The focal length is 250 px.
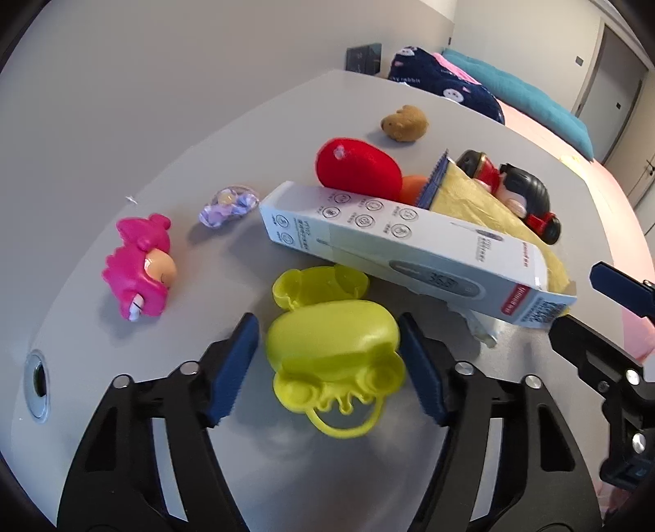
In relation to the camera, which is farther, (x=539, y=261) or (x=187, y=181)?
(x=187, y=181)

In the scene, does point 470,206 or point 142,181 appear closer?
point 470,206

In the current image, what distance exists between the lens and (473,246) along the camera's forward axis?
0.090 m

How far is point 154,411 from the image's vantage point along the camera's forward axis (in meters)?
0.057

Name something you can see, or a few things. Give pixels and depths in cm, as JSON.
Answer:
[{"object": "yellow-green case", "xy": [332, 340], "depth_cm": 8.7}, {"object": "pink toy", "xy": [141, 266], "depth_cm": 10.2}]

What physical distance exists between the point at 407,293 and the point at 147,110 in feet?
0.785

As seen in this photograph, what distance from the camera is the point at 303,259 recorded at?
0.454ft

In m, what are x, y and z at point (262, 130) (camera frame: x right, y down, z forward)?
(-0.064, -0.128, 0.215)

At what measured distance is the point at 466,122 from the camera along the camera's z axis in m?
0.258

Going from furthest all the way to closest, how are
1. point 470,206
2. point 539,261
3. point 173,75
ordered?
point 173,75, point 470,206, point 539,261

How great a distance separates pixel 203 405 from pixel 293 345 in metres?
0.040

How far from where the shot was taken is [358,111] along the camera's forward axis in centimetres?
24.3

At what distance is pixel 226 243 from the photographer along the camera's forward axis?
0.143 m

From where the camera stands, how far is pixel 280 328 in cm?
9.4

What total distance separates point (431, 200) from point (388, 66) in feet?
2.029

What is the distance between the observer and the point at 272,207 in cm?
12.3

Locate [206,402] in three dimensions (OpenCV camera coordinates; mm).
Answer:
(-38, 43, 62)

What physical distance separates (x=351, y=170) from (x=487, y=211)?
0.245 feet
